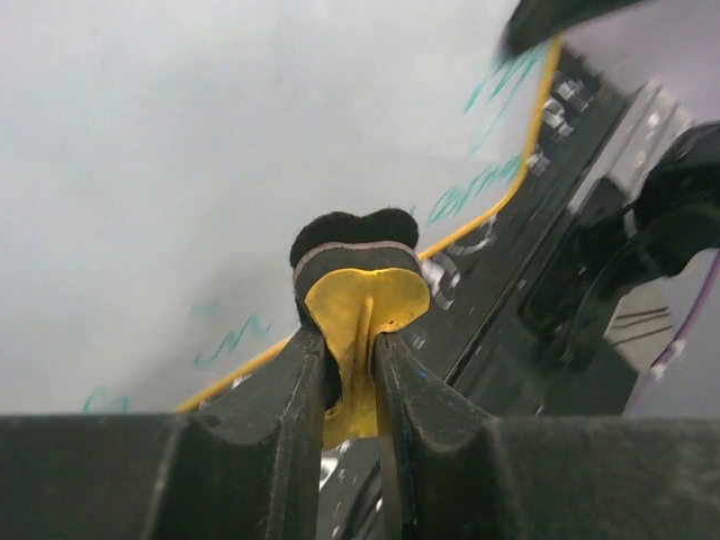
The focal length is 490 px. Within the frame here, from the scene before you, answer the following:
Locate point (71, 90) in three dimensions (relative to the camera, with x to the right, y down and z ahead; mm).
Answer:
(-81, -51, 135)

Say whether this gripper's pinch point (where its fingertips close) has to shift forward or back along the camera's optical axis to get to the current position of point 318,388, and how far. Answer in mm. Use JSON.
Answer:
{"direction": "back", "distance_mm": 48}

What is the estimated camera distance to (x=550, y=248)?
0.414 metres

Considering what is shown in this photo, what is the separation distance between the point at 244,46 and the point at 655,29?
0.555 metres

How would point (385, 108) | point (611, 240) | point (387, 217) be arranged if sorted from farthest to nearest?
point (611, 240), point (385, 108), point (387, 217)

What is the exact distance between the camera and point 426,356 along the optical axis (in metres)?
0.326

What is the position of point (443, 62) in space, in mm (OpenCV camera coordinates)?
(32, -80, 189)

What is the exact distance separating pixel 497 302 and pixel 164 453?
1.171 ft

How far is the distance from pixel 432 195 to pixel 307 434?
185mm

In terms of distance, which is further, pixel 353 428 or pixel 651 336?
pixel 651 336

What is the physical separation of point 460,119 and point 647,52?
47.0 cm

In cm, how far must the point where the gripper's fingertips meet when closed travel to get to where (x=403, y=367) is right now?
4.7

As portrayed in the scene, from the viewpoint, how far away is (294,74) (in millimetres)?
165

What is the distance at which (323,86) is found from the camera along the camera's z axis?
172 millimetres

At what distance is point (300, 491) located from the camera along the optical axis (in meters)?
0.069

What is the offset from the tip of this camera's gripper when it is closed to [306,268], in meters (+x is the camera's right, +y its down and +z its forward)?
(-0.010, -0.020, -0.026)

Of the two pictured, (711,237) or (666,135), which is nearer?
(711,237)

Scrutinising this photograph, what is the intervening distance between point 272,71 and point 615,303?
1.131 ft

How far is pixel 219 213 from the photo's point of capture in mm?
191

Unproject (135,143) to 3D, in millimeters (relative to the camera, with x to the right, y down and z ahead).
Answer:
(-72, -41, 155)

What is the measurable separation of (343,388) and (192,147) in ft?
0.321

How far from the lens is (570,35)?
534 mm

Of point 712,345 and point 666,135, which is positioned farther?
point 666,135

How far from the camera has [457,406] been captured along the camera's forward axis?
0.269 feet

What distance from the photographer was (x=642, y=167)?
20.04 inches

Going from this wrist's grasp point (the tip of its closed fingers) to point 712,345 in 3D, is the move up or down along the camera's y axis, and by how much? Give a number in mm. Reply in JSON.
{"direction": "down", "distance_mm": 51}

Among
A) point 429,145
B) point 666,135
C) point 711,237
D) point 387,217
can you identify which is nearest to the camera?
point 387,217
